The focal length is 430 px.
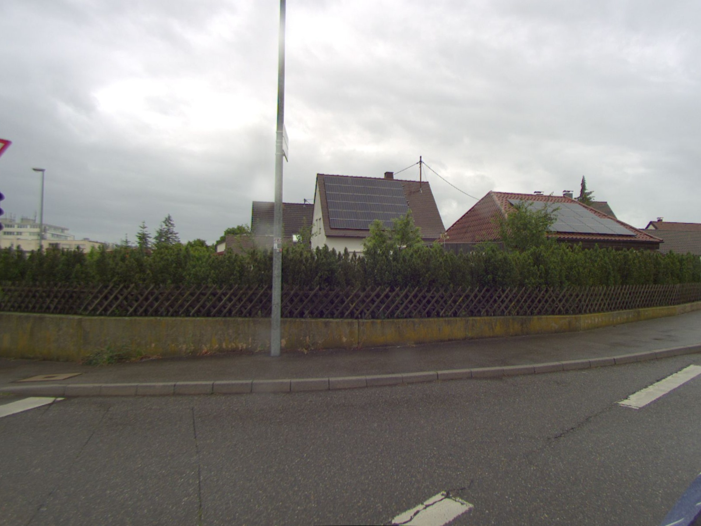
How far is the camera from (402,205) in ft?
109

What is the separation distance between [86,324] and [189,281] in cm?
192

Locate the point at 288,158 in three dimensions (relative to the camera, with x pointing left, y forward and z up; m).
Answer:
(1.09, 7.65, 1.76)

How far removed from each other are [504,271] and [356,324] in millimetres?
3229

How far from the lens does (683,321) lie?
10.4 metres

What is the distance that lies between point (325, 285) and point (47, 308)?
5528mm

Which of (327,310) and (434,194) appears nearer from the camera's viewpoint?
(327,310)

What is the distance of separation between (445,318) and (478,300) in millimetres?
843

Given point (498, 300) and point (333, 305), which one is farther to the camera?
point (498, 300)

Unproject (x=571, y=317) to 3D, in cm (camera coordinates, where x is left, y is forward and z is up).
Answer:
(-464, 900, -110)

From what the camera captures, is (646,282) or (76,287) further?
(646,282)

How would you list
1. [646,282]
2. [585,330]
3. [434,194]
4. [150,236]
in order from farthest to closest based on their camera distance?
[150,236] > [434,194] > [646,282] > [585,330]

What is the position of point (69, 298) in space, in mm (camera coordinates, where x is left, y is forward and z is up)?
(5402, 8578, -649)

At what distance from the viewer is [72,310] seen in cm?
813

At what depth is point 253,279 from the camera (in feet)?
26.4

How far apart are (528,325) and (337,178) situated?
86.6ft

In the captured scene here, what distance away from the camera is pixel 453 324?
8.30 m

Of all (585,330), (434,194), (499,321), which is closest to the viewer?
(499,321)

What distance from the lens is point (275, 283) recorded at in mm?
7321

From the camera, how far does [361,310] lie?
792 centimetres

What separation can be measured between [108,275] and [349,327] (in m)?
4.46

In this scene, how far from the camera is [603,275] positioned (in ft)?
34.2

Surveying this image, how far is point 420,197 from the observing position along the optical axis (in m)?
34.4
